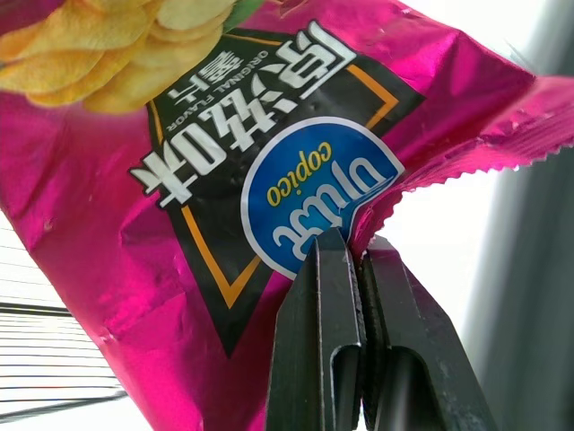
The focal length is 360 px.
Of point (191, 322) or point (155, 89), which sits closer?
point (191, 322)

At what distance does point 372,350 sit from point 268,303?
43mm

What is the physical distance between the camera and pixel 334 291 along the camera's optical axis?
7.0 cm

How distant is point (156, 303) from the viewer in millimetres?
104

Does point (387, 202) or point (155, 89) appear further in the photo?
point (155, 89)

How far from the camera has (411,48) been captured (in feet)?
0.379

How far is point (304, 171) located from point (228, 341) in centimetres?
5.5

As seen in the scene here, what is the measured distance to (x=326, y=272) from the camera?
7.4 cm

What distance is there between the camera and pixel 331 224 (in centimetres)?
10.5

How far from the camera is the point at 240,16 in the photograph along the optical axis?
138 millimetres

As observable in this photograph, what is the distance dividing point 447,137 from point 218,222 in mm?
73

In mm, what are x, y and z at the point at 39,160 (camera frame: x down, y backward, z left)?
(-21, -134, 94)

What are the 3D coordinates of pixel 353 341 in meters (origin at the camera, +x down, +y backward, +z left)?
(0.022, -0.061, -0.012)

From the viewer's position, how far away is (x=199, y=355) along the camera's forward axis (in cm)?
9.7

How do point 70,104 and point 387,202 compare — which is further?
point 70,104

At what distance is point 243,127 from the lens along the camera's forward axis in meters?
0.118

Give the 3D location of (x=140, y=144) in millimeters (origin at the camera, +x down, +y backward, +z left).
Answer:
(-25, -125, 51)

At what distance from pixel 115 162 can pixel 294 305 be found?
91mm

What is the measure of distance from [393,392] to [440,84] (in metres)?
0.090

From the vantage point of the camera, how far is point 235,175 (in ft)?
0.372

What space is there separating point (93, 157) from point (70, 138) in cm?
1.6
